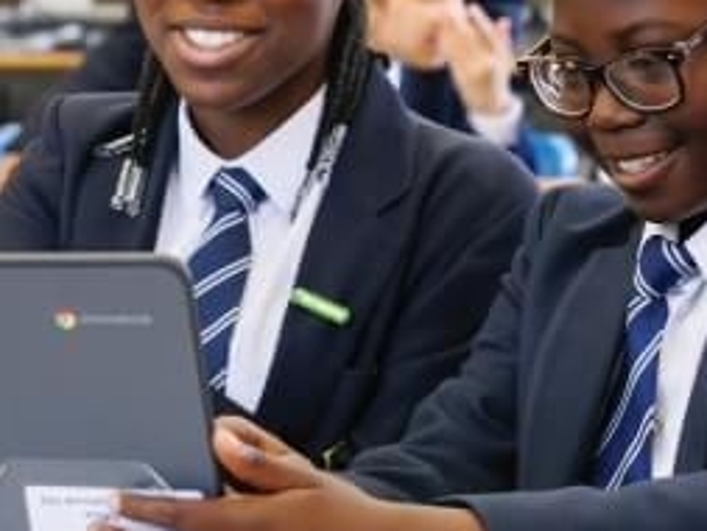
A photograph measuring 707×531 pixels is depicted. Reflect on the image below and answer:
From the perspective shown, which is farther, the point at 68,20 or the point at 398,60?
the point at 68,20

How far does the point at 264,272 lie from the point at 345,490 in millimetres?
702

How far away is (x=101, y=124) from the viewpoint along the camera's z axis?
8.04 ft

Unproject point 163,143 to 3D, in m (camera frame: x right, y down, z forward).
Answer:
(-0.15, -0.10, 2.41)

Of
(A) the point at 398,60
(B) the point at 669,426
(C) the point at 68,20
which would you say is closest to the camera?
(B) the point at 669,426

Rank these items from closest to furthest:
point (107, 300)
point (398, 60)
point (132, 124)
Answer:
point (107, 300)
point (132, 124)
point (398, 60)

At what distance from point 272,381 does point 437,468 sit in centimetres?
22

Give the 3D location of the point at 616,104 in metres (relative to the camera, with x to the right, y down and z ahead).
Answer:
(0.17, -0.10, 1.95)

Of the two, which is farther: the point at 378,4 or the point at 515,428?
the point at 378,4

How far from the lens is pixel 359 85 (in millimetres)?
2385

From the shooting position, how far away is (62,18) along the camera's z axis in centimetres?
789

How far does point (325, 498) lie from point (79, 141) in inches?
34.5

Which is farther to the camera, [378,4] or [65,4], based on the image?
[65,4]

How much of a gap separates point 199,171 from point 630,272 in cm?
46

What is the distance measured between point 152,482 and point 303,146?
31.5 inches

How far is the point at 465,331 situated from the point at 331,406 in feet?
0.41

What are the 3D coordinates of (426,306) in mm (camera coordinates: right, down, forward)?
(55, 31, 2325)

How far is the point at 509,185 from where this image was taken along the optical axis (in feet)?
7.81

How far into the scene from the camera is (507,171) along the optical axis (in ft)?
7.83

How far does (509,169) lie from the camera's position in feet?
7.85

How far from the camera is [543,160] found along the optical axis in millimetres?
5048

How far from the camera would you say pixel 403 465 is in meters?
2.11

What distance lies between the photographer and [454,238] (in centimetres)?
234
